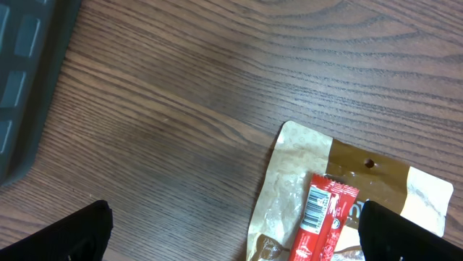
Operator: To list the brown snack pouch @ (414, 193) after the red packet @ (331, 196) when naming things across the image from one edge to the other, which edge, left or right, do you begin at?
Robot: Left
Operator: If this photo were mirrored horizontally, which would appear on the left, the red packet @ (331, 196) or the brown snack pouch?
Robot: The brown snack pouch
